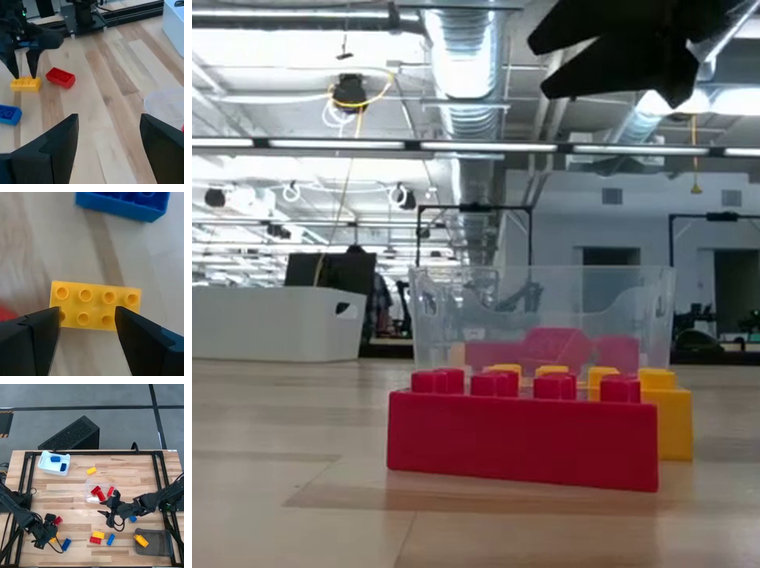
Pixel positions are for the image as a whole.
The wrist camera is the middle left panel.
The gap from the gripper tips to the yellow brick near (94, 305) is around 0.3 inches.
